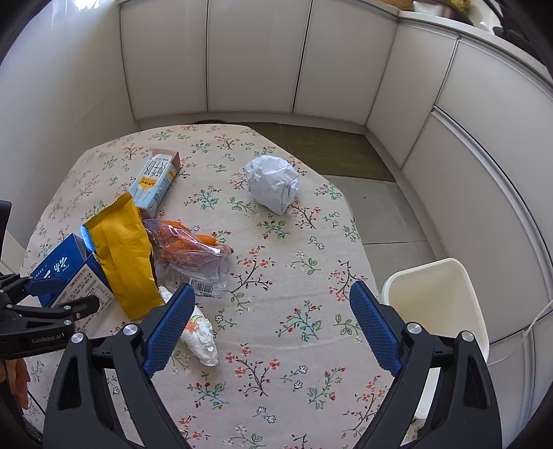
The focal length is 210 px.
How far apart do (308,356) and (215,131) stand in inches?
16.91

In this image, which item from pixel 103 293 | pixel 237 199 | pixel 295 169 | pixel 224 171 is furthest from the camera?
pixel 295 169

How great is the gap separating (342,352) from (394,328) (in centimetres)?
15.8

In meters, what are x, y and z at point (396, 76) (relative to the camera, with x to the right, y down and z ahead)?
(0.535, -0.655, 0.622)

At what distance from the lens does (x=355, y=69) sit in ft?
2.320

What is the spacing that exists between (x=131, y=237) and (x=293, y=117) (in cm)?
96.2

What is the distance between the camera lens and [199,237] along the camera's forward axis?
0.229m

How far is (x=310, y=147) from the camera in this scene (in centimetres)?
88.3

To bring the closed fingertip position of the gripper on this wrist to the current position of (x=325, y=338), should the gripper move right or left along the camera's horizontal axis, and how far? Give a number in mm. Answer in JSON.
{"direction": "right", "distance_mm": 56}

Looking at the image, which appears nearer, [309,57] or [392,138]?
[309,57]

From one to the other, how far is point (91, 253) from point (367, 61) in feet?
3.653

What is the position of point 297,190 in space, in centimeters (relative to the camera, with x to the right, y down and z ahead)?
(3.6, -5.5, 30.4)

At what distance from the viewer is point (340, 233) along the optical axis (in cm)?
28.7

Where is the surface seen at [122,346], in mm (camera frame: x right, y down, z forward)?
(-54, 43, 54)

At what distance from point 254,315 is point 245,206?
0.153m

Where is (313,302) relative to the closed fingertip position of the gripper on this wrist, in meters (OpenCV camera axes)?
(0.045, 0.046, 0.098)

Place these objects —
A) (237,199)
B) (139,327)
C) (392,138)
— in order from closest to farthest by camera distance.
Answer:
(139,327) < (237,199) < (392,138)

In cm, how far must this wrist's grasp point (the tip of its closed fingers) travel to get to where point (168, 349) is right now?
7.5

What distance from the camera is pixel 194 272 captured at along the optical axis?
205mm

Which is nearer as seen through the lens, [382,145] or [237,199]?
[237,199]

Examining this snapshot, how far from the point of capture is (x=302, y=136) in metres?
0.930

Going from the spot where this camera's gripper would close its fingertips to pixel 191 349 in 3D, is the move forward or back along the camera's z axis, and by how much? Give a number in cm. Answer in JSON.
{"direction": "forward", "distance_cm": 3.3}

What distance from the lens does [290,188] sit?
0.896 ft

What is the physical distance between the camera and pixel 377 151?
0.942 metres

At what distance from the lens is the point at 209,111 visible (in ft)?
2.813

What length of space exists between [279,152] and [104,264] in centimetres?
34.5

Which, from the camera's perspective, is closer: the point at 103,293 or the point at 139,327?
the point at 139,327
